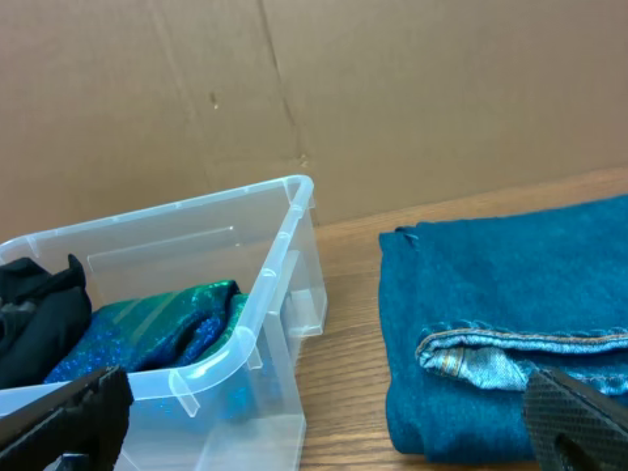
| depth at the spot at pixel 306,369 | 37.8 cm |
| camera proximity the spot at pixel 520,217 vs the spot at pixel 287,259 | The spot at pixel 287,259 |
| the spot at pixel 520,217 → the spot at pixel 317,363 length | 23.7 cm |
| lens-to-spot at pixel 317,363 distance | 38.1 cm |
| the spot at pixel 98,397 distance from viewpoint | 8.5 cm |
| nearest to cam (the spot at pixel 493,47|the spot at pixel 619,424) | The spot at pixel 619,424 |
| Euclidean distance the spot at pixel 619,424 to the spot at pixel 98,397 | 9.2 cm |
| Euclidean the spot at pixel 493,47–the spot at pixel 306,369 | 45.2 cm |
